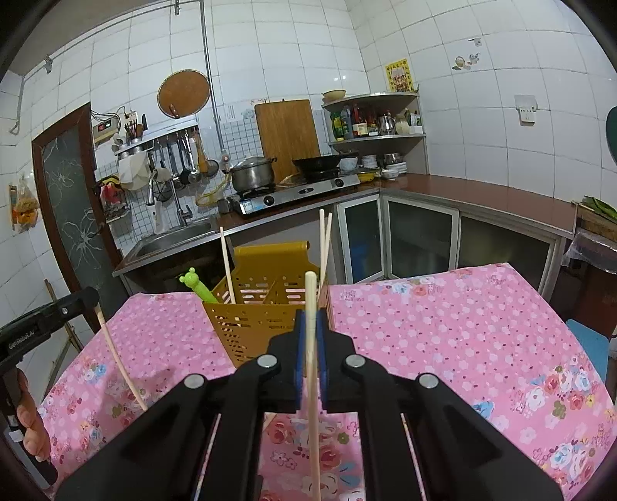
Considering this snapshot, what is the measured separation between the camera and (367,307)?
1.367ft

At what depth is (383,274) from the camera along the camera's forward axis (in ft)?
5.23

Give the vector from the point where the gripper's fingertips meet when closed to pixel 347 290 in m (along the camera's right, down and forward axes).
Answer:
(0.076, 0.038, 0.345)

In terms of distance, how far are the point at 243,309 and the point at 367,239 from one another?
127.2cm

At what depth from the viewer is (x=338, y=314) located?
410mm

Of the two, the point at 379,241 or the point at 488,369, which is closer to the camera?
the point at 488,369

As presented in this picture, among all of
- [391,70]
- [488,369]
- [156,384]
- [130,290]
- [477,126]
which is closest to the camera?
[488,369]

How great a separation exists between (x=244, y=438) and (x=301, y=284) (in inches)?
11.07

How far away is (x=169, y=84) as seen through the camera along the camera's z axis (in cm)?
108.7

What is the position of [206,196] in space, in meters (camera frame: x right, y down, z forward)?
(-0.674, -0.372, 1.419)

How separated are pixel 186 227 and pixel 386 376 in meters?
1.46

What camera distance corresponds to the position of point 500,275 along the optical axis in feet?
1.27

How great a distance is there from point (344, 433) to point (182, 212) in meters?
1.46

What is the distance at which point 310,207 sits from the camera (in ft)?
3.93

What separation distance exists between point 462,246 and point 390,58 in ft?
5.28

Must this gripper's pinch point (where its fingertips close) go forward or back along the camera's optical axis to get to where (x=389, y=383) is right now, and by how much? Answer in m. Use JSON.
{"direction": "back", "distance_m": 0.063}

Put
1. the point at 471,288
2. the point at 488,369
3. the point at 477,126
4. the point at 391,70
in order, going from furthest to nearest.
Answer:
the point at 391,70
the point at 477,126
the point at 471,288
the point at 488,369

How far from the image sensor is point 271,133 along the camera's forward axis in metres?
1.52

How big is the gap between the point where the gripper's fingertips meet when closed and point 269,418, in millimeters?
209

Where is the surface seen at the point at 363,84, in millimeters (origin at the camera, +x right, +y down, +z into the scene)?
(484, -1512, 1698)

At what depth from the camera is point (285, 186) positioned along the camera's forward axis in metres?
1.34

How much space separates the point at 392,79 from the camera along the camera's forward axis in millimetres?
1466

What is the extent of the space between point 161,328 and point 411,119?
183.8 cm

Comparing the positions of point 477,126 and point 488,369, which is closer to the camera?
point 488,369

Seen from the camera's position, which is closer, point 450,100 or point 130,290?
point 130,290

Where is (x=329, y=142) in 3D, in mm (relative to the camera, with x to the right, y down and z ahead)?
(163, -882, 1742)

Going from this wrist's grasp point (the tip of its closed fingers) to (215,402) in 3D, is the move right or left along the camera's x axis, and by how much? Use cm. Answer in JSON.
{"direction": "left", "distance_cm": 3.3}
